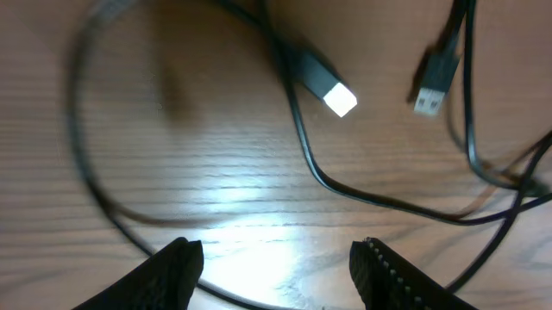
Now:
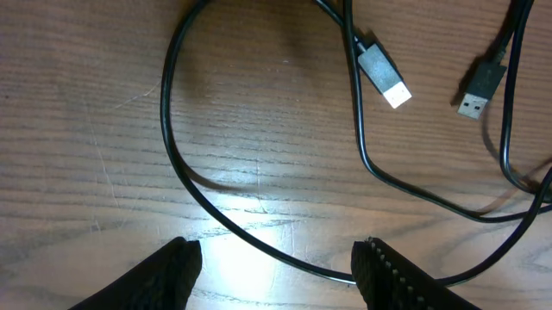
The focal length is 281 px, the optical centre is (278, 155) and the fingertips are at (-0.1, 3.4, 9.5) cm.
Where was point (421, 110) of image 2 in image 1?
[372, 113]
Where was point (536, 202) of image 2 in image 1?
[518, 198]
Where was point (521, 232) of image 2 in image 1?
[505, 231]
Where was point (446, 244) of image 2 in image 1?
[427, 253]
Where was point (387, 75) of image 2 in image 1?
[322, 78]
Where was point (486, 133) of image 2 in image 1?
[452, 130]
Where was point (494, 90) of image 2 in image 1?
[450, 82]
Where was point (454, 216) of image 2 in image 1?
[430, 222]
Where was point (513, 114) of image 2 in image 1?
[475, 105]
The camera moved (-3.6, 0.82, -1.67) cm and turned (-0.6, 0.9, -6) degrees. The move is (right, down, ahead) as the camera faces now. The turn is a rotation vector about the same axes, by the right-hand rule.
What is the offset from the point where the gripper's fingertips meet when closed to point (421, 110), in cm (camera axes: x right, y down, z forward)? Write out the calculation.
Same point in image 1: (372, 113)
Lens distortion: small
Without the rotation = (372, 113) rotated by (0.6, -0.9, 6) degrees = (371, 120)
Shift in x = 371 − 421 = -50 px
Pixels from centre = 371 − 278 = 93 px
Depth = (focal length × move right − pixels from centre × move ahead) / shift = (281 × (-3.6) − 93 × (-1.67)) / (-50) = (-1011.6 − (-155.31)) / (-50) = -856.29 / (-50) = 17.1 cm
Right of the camera = (x − centre x) × depth / focal length = (421 − 278) × 17.1 / 281 = 8.7 cm
Down from the camera = (y − centre y) × depth / focal length = (110 − 155) × 17.1 / 281 = -2.7 cm
From the fingertips = (right, down, depth) − fingertips = (8.7, -2.7, 17.1) − (-0.1, 3.4, 9.5) = (8.8, -6.1, 7.6) cm
Is that point where the fingertips would close? no
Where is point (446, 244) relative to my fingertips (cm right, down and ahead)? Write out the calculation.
Same point in image 1: (427, 253)
Lens distortion: small
Without the rotation = (427, 253) rotated by (0.6, -0.9, 6) degrees = (410, 264)
Shift in x = 410 − 446 = -36 px
Pixels from centre = 410 − 278 = 132 px
Depth = (focal length × move right − pixels from centre × move ahead) / shift = (281 × (-3.6) − 132 × (-1.67)) / (-36) = (-1011.6 − (-220.44)) / (-36) = -791.16 / (-36) = 22.0 cm
Right of the camera ≈ 13.3 cm
Down from the camera ≈ 7.1 cm
From the fingertips = (right, down, depth) − fingertips = (13.3, 7.1, 22.0) − (-0.1, 3.4, 9.5) = (13.4, 3.7, 12.5) cm
Is that point where the fingertips would close? no
